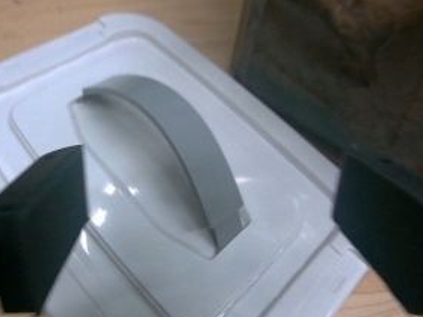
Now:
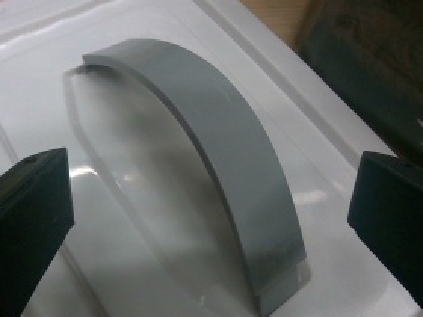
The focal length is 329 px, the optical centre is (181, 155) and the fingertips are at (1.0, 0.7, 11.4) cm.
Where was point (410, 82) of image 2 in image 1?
[304, 87]
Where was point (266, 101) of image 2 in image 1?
[213, 112]
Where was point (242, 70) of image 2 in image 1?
[194, 92]
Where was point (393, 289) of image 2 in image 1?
[308, 223]
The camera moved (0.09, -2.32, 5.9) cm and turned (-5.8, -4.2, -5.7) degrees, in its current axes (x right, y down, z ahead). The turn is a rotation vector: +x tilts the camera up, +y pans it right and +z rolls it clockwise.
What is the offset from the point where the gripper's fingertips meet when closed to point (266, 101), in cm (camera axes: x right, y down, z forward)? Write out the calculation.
In image 1: (213, 112)
Lens distortion: small
Without the rotation = (213, 112) rotated by (5.8, 4.2, 5.7) degrees = (244, 82)
Shift in x = 244 − 266 = -22 px
Pixels from centre = 244 − 181 = 63 px
Depth = (focal length × move right − pixels from centre × move ahead) / shift = (329 × 0.09 − 63 × 5.9) / (-22) = (29.61 − 371.7) / (-22) = -342.09 / (-22) = 15.5 cm
Right of the camera = (x − centre x) × depth / focal length = (266 − 181) × 15.5 / 329 = 4.0 cm
Down from the camera = (y − centre y) × depth / focal length = (101 − 155) × 15.5 / 329 = -2.5 cm
Offset = (right, down, depth) − fingertips = (4.0, -2.5, 15.5) − (1.0, 0.7, 11.4) = (3.0, -3.2, 4.1) cm
Is that point where the fingertips would close? no
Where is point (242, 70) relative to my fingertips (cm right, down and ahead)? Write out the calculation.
In image 1: (194, 92)
Lens distortion: small
Without the rotation = (194, 92) rotated by (5.8, 4.2, 5.7) degrees = (227, 59)
Shift in x = 227 − 242 = -15 px
Pixels from centre = 227 − 181 = 46 px
Depth = (focal length × move right − pixels from centre × move ahead) / shift = (329 × 0.09 − 46 × 5.9) / (-15) = (29.61 − 271.4) / (-15) = -241.79 / (-15) = 16.1 cm
Right of the camera = (x − centre x) × depth / focal length = (242 − 181) × 16.1 / 329 = 3.0 cm
Down from the camera = (y − centre y) × depth / focal length = (70 − 155) × 16.1 / 329 = -4.2 cm
Offset = (right, down, depth) − fingertips = (3.0, -4.2, 16.1) − (1.0, 0.7, 11.4) = (2.0, -4.9, 4.7) cm
Is that point where the fingertips would close? no
